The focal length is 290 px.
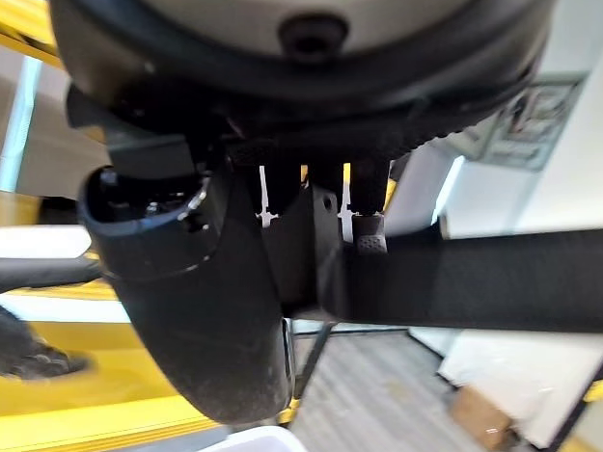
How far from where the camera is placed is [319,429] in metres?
1.058

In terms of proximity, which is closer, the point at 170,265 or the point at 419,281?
the point at 170,265

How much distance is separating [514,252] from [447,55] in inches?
2.45

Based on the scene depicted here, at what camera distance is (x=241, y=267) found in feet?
0.208

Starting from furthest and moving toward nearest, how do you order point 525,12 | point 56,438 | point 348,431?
point 348,431 → point 56,438 → point 525,12

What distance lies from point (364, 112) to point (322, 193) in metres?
0.043

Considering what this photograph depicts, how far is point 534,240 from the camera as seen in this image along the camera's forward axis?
8.1 cm

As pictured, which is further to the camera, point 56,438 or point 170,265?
point 56,438

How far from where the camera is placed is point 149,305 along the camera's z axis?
0.202ft

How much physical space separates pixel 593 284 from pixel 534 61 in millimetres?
58

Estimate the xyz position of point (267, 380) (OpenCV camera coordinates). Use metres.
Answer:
(-0.010, 0.044, 0.082)

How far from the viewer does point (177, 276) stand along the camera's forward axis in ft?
0.192

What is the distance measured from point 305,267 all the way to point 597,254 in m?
0.074

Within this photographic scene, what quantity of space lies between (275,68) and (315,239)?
0.048m

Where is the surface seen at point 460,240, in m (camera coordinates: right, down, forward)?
(0.048, 0.004, 0.088)

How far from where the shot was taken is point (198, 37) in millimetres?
44

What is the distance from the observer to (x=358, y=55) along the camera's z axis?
46 mm

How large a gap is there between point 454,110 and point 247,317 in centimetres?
6.0

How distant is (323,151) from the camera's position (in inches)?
2.64

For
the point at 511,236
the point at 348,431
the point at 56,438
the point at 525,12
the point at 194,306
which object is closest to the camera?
the point at 525,12

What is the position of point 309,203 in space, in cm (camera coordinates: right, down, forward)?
(0.2, -0.7, 8.9)

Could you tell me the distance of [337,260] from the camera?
9.0 cm

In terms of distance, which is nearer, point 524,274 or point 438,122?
point 438,122
